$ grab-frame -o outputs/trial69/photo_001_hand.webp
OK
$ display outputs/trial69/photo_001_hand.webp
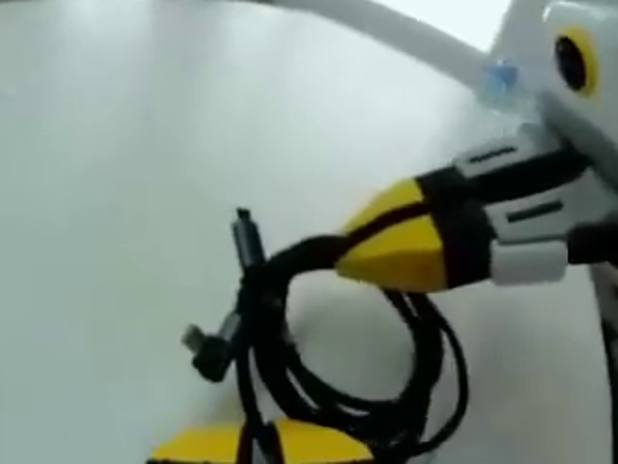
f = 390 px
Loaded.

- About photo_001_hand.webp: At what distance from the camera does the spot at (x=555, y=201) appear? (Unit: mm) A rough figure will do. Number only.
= 138
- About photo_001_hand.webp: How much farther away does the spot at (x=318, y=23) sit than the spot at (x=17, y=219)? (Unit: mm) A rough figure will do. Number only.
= 1135
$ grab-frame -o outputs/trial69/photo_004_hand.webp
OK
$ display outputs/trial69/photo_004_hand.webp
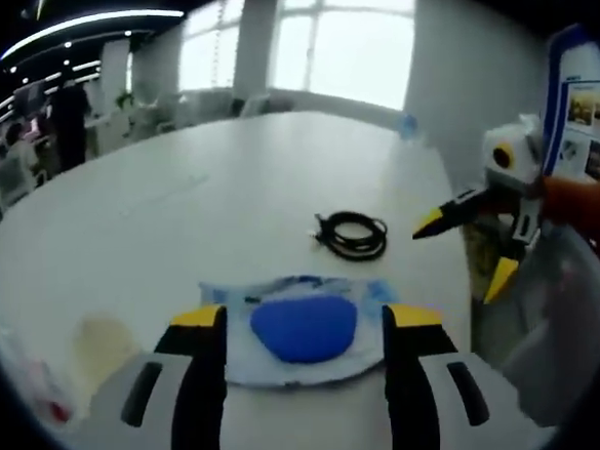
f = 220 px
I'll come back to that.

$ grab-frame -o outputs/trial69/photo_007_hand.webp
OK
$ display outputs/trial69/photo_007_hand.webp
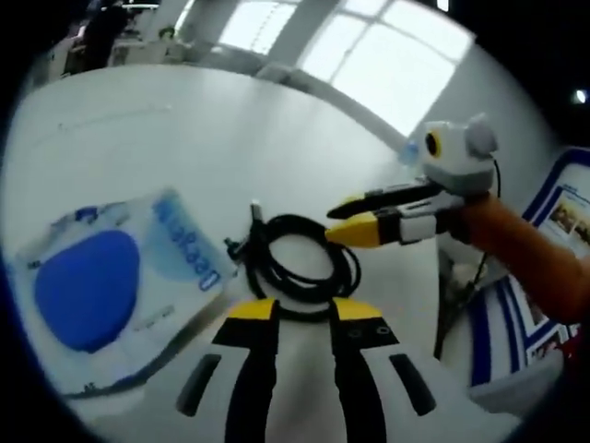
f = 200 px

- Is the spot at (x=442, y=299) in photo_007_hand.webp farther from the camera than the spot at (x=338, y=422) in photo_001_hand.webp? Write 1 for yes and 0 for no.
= 1
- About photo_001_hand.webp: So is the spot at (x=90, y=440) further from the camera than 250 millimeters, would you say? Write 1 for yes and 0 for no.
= 0
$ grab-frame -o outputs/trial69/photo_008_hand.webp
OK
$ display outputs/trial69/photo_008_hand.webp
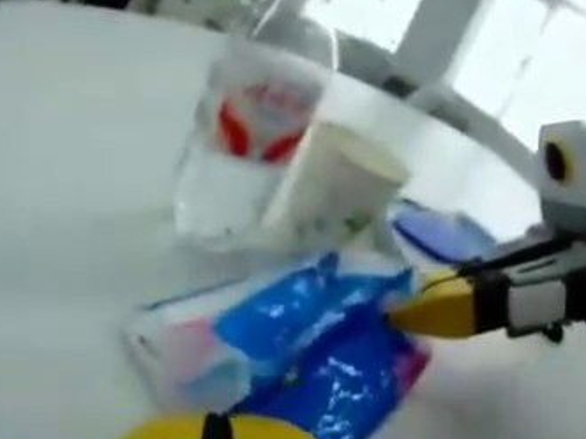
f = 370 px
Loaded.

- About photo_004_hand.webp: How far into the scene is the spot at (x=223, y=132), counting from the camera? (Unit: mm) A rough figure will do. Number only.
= 844
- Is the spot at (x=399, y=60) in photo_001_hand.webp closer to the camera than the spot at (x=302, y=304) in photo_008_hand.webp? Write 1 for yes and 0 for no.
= 0
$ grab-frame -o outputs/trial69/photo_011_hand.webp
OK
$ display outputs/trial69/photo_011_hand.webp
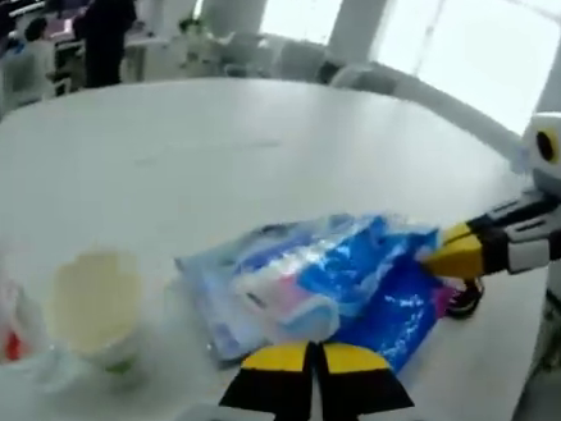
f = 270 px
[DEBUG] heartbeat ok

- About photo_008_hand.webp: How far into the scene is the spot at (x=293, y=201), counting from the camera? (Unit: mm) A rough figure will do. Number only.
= 243
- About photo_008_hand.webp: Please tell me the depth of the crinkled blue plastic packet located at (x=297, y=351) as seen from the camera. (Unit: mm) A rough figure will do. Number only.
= 152
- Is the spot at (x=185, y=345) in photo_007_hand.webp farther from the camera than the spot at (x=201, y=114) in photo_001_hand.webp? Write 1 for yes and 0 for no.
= 0
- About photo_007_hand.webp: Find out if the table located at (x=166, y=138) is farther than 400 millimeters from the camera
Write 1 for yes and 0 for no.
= 0
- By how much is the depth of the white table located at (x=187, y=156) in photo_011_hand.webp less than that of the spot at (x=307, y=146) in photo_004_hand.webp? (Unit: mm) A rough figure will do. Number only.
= 339
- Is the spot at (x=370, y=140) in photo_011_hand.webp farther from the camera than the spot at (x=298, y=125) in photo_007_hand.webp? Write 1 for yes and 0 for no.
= 1
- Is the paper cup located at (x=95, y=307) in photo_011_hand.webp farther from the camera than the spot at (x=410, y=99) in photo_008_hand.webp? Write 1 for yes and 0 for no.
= 0
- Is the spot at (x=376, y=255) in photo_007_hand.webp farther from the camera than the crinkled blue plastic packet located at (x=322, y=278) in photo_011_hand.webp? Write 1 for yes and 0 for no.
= 1
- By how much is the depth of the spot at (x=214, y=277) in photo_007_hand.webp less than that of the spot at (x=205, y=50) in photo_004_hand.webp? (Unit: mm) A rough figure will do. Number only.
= 2462
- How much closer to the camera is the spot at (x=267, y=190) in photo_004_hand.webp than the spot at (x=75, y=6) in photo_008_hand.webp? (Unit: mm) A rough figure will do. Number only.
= 292
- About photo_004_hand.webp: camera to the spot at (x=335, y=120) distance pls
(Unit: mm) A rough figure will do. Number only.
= 1506
